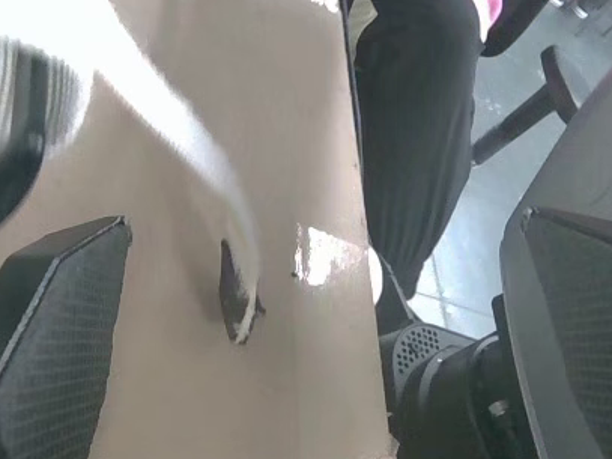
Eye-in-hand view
Depth estimate for point (360, 199), please. -> Around 203 mm.
Give the depth of point (414, 363) relative to the camera. -> Around 300 mm.
is point (221, 97) more distant from the lens than point (173, 378)
Yes or no? -> Yes.
How much distance separates the camera from point (420, 145)? -> Around 753 mm.
Let me know how far beyond point (179, 453) point (286, 36) sits along the viewing direction. -> Around 115 mm.
Distance of point (286, 36) relative to point (420, 145)? -> Around 541 mm.
